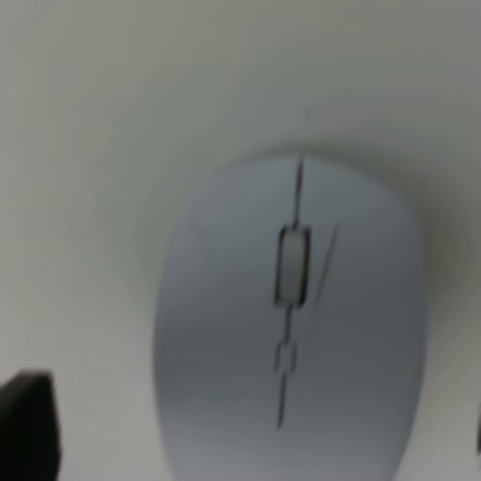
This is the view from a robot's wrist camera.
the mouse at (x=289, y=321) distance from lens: 5.1 inches.
